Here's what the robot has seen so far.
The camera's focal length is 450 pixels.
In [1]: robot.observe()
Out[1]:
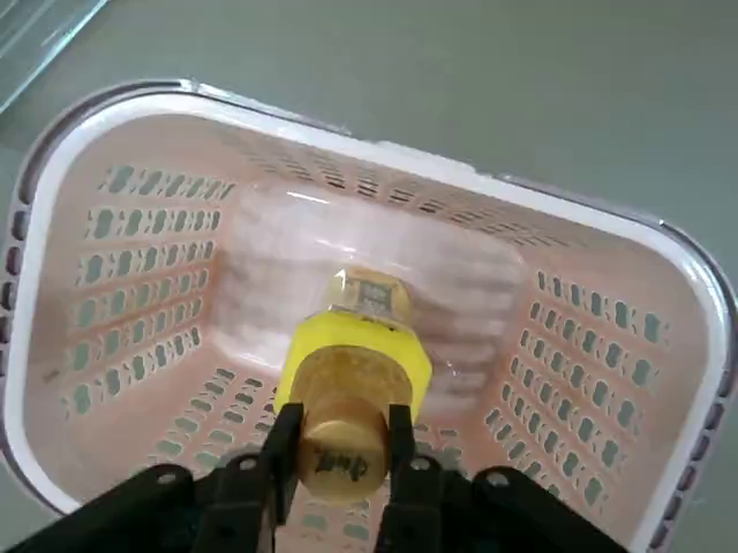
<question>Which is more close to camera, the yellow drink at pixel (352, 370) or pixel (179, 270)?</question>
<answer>yellow drink at pixel (352, 370)</answer>
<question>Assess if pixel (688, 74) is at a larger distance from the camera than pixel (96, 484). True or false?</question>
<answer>true</answer>
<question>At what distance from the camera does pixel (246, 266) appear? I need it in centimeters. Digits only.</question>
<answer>34.3</answer>
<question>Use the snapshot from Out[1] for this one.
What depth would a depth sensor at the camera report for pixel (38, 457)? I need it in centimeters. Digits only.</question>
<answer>19.1</answer>
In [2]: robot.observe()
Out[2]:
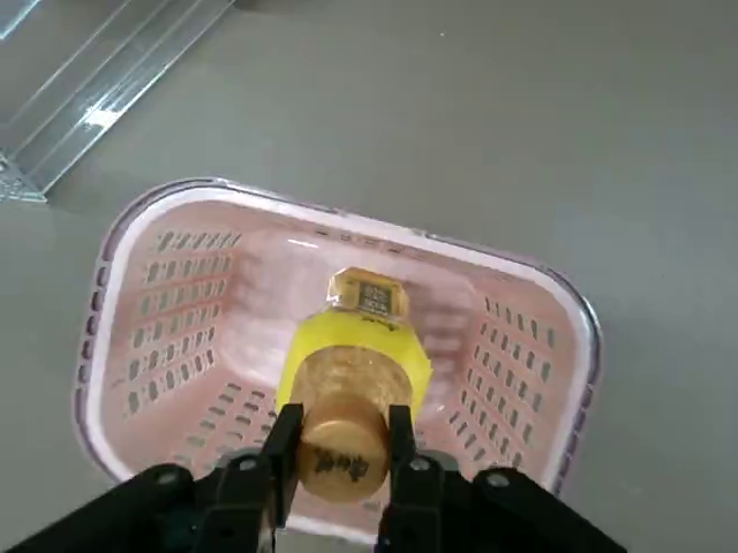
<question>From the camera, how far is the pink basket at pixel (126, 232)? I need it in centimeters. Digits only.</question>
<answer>24.8</answer>
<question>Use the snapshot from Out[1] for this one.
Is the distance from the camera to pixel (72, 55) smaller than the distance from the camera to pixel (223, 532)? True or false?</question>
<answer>false</answer>
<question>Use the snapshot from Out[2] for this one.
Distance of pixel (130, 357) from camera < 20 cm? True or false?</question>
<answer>false</answer>
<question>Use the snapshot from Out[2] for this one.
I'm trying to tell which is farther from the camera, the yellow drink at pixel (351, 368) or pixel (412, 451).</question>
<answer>yellow drink at pixel (351, 368)</answer>
